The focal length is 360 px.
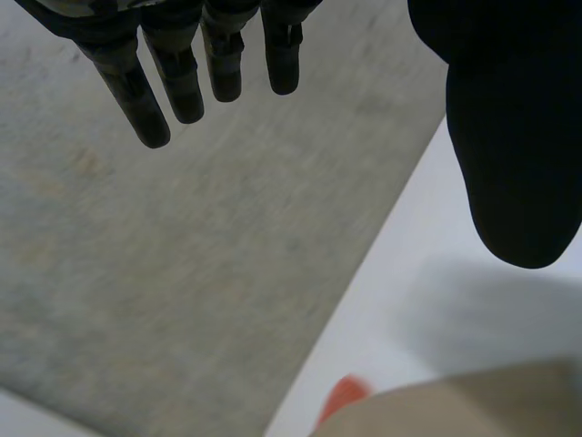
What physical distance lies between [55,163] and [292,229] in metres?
0.338

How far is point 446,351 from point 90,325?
1.512 feet

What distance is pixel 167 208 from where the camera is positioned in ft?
1.643

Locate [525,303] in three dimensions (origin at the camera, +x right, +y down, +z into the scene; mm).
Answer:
(145, 51, 220)

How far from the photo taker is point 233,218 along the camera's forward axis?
0.512m

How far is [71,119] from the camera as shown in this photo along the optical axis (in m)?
0.482

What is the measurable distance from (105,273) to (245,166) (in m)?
0.246

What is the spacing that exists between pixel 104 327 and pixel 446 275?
1.477ft

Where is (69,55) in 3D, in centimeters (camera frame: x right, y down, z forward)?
(-30.1, -22.4, 47.9)

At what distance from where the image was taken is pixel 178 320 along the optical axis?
50.8cm

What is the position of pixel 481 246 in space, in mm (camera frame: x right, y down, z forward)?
(154, 20, 289)

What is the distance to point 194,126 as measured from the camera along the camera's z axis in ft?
1.646

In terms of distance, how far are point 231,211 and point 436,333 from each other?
322mm

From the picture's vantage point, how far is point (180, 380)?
51.1 cm

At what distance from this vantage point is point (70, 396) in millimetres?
494

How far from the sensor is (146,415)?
0.507 metres

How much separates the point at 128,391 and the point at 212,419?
0.126 m

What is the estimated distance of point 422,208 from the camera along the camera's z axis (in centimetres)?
43.6
